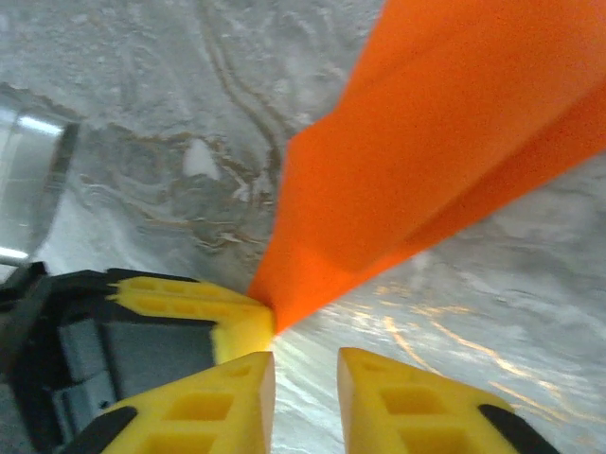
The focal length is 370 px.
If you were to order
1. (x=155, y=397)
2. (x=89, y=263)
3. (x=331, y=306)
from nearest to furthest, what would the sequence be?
1. (x=155, y=397)
2. (x=331, y=306)
3. (x=89, y=263)

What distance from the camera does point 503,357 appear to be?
0.119 m

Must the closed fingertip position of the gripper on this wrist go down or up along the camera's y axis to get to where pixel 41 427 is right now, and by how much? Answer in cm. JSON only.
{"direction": "down", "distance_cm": 1.8}

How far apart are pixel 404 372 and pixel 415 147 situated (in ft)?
0.231

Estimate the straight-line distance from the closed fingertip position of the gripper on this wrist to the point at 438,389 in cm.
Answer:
3.5

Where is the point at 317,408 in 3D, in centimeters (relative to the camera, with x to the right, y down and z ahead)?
(0.6, 8.0, 16.3)

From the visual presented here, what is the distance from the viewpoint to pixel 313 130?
13.5cm

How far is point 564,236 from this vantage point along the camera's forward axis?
104 millimetres

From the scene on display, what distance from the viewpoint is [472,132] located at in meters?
0.108

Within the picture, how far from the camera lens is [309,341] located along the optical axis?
0.518ft

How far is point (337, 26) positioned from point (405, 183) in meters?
0.058

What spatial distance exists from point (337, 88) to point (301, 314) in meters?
0.090

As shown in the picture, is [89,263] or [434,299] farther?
[89,263]

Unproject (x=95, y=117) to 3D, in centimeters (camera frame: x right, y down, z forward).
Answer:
(-11.4, -6.0, 20.1)

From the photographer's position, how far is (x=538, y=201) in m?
0.105

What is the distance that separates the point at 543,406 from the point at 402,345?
4.6 cm

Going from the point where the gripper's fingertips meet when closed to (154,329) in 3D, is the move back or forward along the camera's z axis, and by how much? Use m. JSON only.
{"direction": "forward", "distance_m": 0.025}

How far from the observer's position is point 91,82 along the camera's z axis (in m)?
0.196

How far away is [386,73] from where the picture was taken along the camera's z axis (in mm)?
118

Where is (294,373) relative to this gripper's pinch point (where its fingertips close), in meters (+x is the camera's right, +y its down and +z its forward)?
(-0.005, 0.030, 0.072)

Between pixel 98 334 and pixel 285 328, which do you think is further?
pixel 285 328

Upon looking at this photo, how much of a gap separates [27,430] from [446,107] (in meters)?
0.141

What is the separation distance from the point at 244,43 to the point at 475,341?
0.138m

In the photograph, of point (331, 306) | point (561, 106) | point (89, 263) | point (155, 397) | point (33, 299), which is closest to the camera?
point (155, 397)

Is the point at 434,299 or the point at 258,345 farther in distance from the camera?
the point at 258,345

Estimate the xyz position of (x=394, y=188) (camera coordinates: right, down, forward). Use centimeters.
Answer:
(3.0, -1.3, 12.3)

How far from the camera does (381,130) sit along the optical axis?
0.121 m
